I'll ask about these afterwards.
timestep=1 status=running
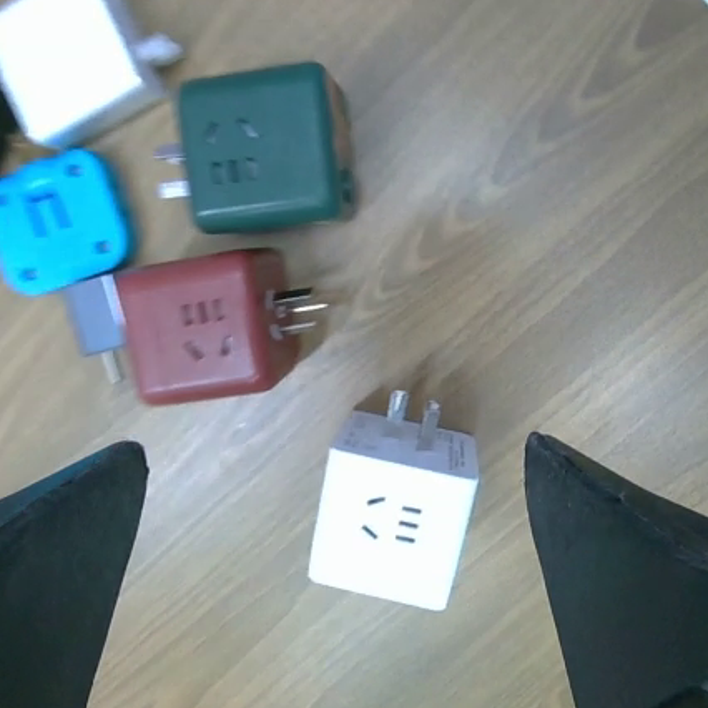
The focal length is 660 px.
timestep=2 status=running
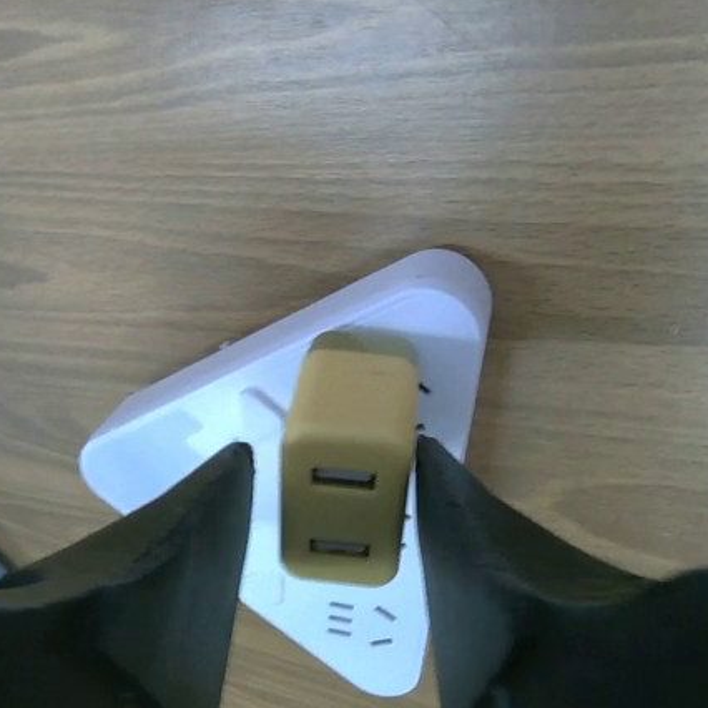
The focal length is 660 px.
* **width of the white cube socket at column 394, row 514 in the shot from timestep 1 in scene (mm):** 59
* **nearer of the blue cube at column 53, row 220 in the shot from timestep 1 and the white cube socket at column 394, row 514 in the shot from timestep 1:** white cube socket
